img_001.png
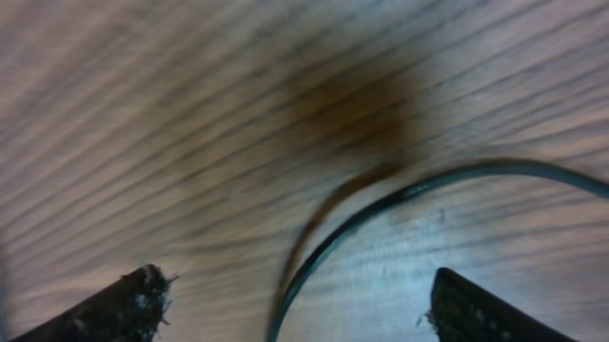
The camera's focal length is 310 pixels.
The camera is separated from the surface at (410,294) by 13.2 centimetres.
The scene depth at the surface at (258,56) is 11.0 centimetres.
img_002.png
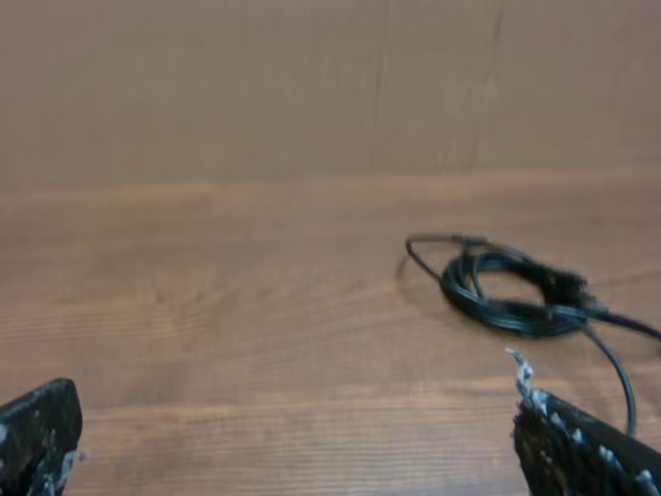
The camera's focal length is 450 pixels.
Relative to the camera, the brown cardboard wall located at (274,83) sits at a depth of 55.5 centimetres.
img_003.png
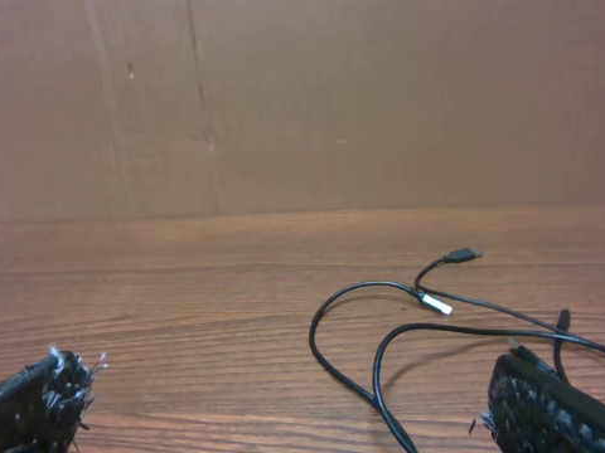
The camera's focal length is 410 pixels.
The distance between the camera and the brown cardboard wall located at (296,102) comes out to 58.3 centimetres.
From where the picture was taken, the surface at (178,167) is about 63.4 centimetres away.
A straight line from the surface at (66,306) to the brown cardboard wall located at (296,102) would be 39.4 centimetres long.
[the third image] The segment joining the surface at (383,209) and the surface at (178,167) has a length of 32.7 centimetres.
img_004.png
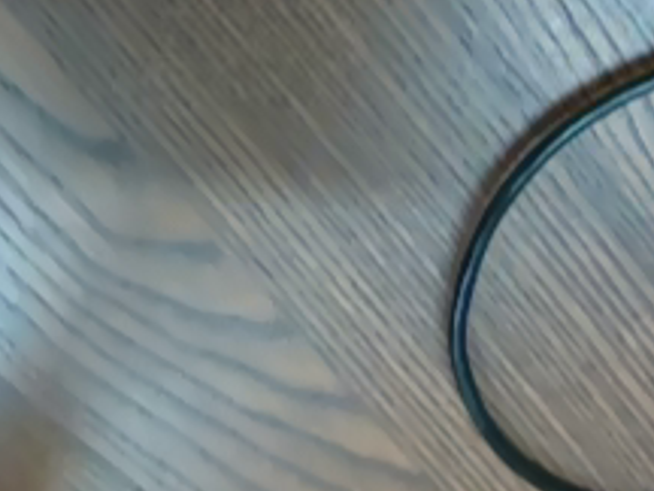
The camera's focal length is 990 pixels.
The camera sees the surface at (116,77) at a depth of 25.4 centimetres.
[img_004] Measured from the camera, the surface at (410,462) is 29.4 centimetres away.
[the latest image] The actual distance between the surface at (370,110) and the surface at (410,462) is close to 10.5 centimetres.
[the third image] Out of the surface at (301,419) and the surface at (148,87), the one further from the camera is the surface at (148,87).
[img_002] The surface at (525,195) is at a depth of 58.2 centimetres.
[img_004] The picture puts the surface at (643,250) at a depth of 27.1 centimetres.
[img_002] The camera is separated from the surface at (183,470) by 25.1 centimetres.
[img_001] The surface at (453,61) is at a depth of 10.2 centimetres.
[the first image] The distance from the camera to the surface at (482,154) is 11.0 centimetres.
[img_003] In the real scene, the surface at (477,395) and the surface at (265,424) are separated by 16.2 centimetres, point to point.
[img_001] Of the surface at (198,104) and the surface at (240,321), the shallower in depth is the surface at (198,104).
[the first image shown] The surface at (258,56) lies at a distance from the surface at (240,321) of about 12.1 centimetres.
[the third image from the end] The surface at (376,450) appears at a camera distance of 26.9 centimetres.
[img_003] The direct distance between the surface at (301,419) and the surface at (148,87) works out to 49.8 centimetres.
